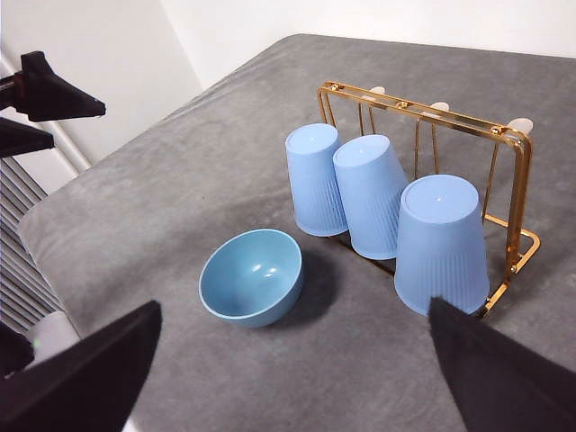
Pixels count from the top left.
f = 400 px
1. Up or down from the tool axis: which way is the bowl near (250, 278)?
down
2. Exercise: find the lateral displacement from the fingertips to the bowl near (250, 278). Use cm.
5.5 centimetres to the left
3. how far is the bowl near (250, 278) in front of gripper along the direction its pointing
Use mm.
approximately 329 millimetres
